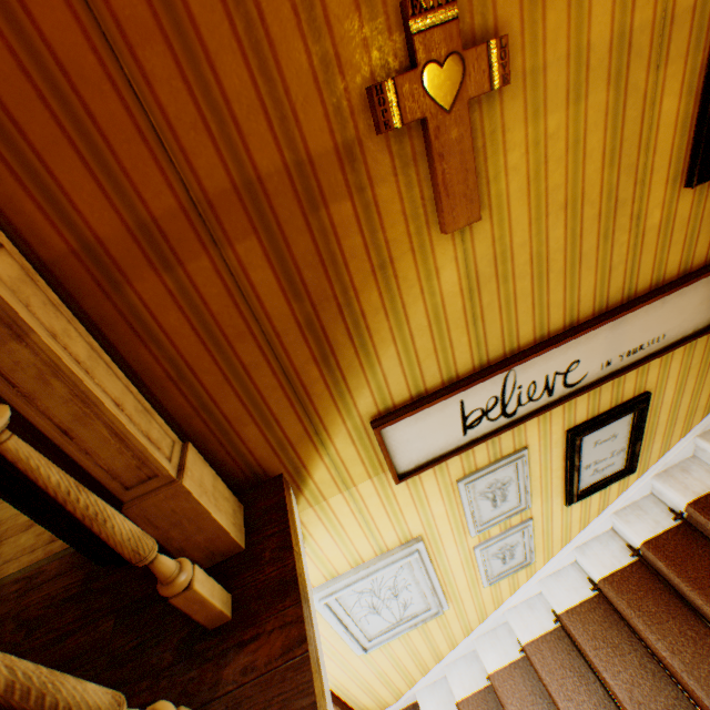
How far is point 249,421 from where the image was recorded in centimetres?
142

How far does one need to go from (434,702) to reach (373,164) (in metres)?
4.37

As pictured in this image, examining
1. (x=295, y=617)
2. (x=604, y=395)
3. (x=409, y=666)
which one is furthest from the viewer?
(x=409, y=666)

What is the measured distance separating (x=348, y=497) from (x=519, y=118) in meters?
1.74

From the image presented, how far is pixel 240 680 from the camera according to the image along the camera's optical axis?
1.01 metres

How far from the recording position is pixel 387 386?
1.54m

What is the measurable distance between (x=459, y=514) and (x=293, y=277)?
1784 millimetres

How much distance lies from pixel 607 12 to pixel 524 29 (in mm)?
297

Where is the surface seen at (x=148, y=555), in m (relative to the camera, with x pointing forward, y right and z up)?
(0.94, -0.55, -0.53)

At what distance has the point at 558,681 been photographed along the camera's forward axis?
260 cm

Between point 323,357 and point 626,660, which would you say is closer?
point 323,357

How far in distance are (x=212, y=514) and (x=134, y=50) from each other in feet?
4.35

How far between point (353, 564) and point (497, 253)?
187cm

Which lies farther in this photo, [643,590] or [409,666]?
[409,666]

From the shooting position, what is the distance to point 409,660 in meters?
2.99

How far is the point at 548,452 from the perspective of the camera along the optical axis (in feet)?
7.00

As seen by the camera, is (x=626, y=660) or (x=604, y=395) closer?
(x=604, y=395)

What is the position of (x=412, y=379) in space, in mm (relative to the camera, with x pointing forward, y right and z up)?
(1566, 252, -110)

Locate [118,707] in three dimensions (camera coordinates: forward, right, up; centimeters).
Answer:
(67, -45, -67)

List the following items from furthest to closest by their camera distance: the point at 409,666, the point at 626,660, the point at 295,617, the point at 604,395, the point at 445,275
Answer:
the point at 409,666 > the point at 626,660 > the point at 604,395 > the point at 445,275 > the point at 295,617

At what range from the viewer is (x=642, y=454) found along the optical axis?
2.48m

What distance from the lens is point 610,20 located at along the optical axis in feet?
3.66

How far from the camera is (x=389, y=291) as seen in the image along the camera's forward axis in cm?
133
